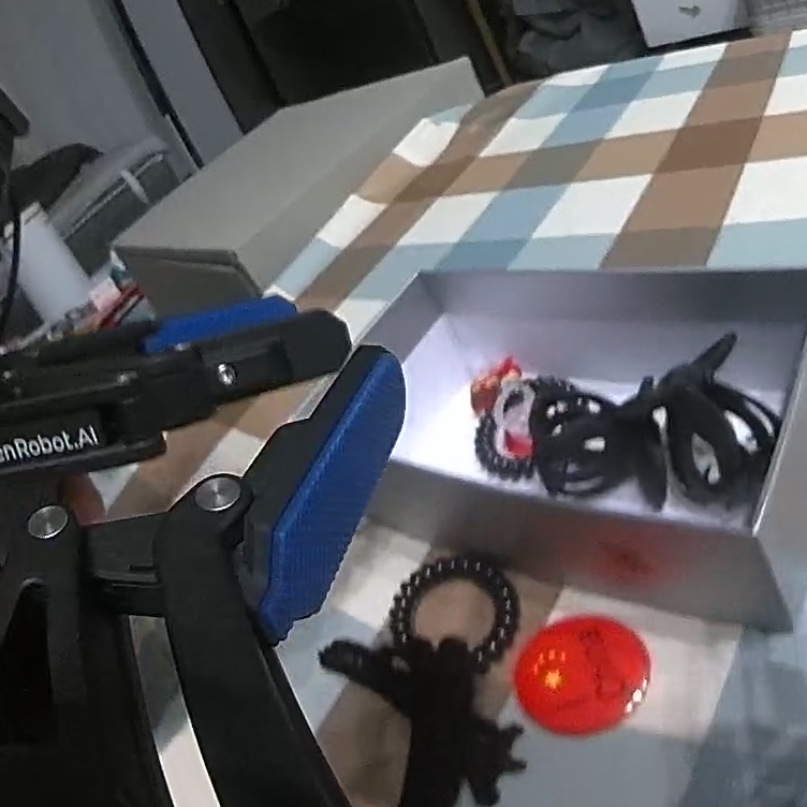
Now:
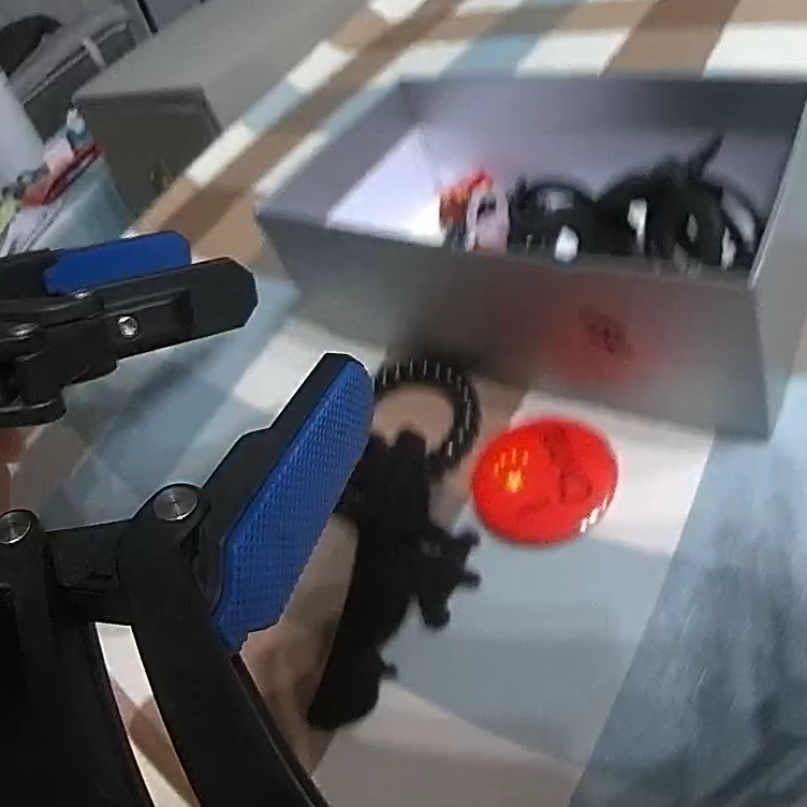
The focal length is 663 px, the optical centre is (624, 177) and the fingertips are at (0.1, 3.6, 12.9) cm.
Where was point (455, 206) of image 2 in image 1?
[486, 394]
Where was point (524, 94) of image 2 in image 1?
[541, 290]
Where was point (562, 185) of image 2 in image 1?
[584, 393]
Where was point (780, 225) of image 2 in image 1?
[794, 432]
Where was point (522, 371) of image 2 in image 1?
[556, 571]
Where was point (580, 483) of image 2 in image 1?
[614, 681]
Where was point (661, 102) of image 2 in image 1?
[674, 297]
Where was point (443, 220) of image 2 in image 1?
[475, 409]
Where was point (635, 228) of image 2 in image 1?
[658, 432]
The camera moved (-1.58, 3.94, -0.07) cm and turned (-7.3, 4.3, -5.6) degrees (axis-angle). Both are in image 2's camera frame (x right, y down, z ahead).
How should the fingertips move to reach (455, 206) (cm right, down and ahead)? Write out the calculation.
Match in image 1: (486, 394)
Lens distortion: too large to triangulate
Estimated depth ≈ 27.9 cm
Right of the camera ≈ -7.3 cm
Down from the camera ≈ 1.3 cm
From the fingertips = (right, down, depth) − fingertips = (-7.3, 1.3, 27.9) − (0.1, 3.6, 12.9) = (-7.4, -2.3, 15.0) cm
Between the fingers? no
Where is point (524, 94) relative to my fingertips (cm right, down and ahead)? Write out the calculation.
Match in image 1: (541, 290)
Lens distortion: small
With the camera's turn undone = (541, 290) rotated by (7.3, -4.3, 5.6) degrees = (485, 194)
Parallax in y = 194 − 94 = 100 px
Pixels from centre = 194 − 177 = 17 px
Depth = (focal length × move down − pixels from centre × move ahead) ÷ parallax = (663 × 3.94 − 17 × (-0.07)) ÷ 100 = (2612.22 − (-1.19)) ÷ 100 = 2613.41 ÷ 100 = 26.1 cm
Right of the camera = (x − centre x) × depth ÷ focal length = (524 − 624) × 26.1 ÷ 663 = -3.9 cm
Down from the camera = (y − centre y) × depth ÷ focal length = (94 − 177) × 26.1 ÷ 663 = -3.3 cm
From the fingertips = (right, down, depth) − fingertips = (-3.9, -3.3, 26.1) − (0.1, 3.6, 12.9) = (-4.0, -6.9, 13.2) cm
Between the fingers? no
